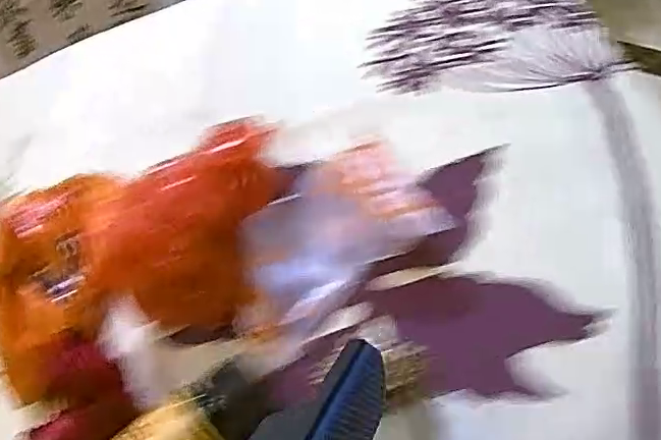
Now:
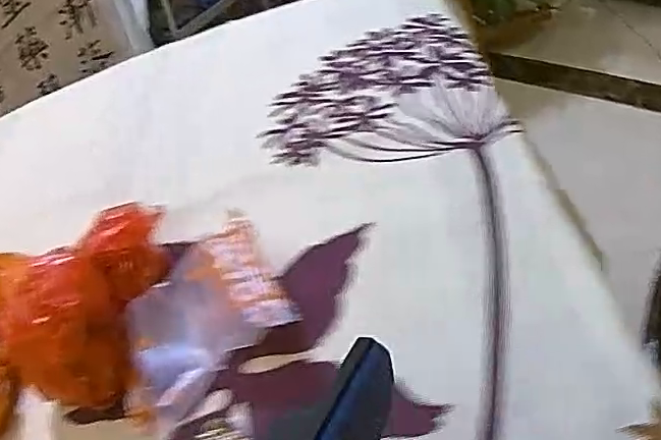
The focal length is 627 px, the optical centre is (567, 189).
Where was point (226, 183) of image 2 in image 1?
[331, 110]
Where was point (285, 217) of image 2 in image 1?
[408, 139]
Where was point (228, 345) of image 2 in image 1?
[367, 257]
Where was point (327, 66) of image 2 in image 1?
[424, 4]
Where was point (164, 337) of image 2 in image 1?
[289, 252]
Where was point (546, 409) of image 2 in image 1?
out of view
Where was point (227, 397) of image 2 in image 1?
[364, 311]
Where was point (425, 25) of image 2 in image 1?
out of view
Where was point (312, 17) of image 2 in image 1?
out of view
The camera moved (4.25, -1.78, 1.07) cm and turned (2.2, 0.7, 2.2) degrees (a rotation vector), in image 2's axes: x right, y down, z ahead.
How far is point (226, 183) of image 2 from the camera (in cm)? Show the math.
Match in image 1: (331, 110)
Lens distortion: too large to triangulate
Depth ≈ 24.0 cm
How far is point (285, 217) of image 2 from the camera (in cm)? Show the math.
Match in image 1: (408, 139)
Lens distortion: too large to triangulate
Depth ≈ 22.2 cm
